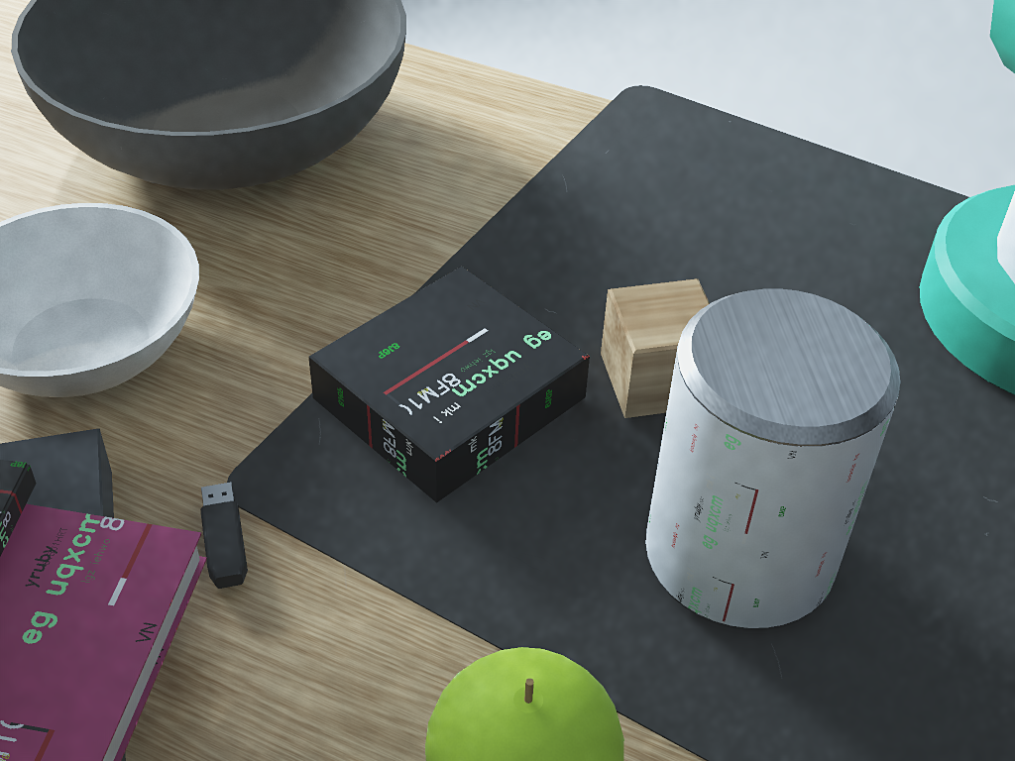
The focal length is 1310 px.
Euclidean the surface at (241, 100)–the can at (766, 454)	0.42 meters
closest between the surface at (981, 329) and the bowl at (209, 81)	the surface at (981, 329)
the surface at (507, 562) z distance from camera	0.51 meters
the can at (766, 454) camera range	0.42 meters
